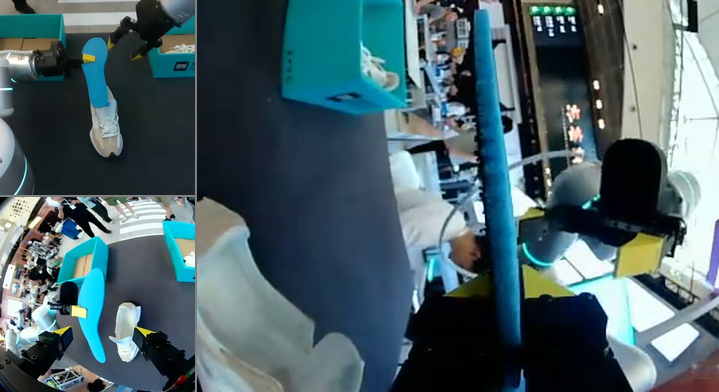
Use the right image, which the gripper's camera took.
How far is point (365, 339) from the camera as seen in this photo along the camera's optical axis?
531mm

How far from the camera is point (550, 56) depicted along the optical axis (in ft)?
20.214

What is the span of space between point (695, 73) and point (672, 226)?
5735mm

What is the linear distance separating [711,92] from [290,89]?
227.07 inches

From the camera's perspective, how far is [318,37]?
1.085 feet

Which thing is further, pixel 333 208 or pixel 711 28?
pixel 711 28

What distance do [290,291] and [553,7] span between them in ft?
26.057

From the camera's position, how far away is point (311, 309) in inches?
14.74

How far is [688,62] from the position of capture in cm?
357.3

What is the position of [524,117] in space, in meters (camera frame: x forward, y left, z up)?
(6.805, -1.648, 1.953)

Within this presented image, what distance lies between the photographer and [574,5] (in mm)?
5830

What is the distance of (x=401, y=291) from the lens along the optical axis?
90.2 cm

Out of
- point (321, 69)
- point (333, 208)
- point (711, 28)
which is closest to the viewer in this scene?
point (321, 69)

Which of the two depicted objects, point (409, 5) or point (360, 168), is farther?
point (409, 5)

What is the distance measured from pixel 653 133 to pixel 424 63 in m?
4.751

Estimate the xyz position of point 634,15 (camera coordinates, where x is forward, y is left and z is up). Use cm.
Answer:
(395.8, -337.1, 353.0)

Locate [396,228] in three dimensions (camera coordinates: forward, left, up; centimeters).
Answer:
(99.2, 21.8, -11.6)

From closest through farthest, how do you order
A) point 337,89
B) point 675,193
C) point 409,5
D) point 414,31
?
1. point 675,193
2. point 337,89
3. point 409,5
4. point 414,31

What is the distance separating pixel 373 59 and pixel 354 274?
0.445 metres

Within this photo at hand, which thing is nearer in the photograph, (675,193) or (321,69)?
(675,193)

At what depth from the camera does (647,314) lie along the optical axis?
9.092ft

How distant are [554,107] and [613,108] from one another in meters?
1.466

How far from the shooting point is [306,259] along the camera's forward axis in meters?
0.397
